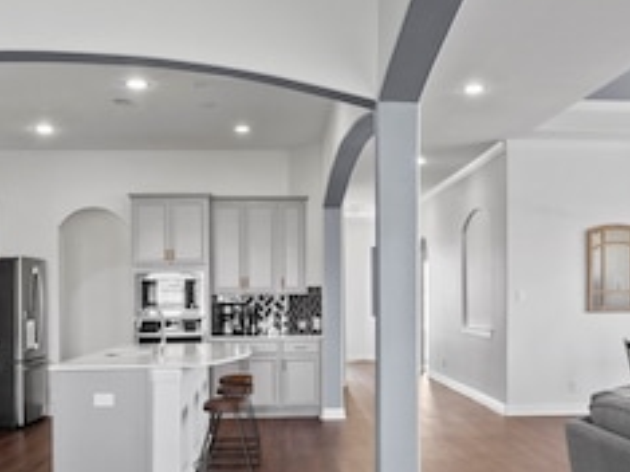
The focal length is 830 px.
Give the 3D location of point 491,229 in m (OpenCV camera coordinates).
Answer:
(1.97, -0.05, 9.12)

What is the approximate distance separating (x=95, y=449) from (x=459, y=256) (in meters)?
6.71

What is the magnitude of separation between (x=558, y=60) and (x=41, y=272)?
5.83 metres

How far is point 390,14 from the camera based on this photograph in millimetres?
3799

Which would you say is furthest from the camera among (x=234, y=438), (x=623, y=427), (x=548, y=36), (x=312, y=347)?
(x=312, y=347)

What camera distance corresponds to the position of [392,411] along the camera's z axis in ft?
13.0

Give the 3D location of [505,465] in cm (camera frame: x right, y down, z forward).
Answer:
(143, 172, 596)

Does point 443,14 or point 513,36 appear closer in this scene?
point 443,14

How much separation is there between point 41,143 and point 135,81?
2.89 meters

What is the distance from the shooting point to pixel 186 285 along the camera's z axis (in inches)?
348

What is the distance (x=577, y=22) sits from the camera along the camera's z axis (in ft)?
15.6

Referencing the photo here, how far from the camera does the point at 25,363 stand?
8.46 m

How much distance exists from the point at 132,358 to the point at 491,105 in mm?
3457

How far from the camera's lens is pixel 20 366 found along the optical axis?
833cm

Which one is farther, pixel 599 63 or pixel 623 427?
pixel 599 63

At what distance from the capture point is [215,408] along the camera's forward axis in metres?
5.65

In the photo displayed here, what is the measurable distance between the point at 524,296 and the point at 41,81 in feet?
16.3

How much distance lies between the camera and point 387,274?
4.09 metres

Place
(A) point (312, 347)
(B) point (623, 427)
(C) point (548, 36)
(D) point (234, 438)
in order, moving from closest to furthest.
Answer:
(B) point (623, 427) → (C) point (548, 36) → (D) point (234, 438) → (A) point (312, 347)

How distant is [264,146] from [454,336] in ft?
13.1

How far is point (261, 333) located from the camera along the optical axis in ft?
29.6

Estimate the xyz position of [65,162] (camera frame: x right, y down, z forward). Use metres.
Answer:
(-2.69, -0.76, 9.32)

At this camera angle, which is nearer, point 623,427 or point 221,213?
point 623,427
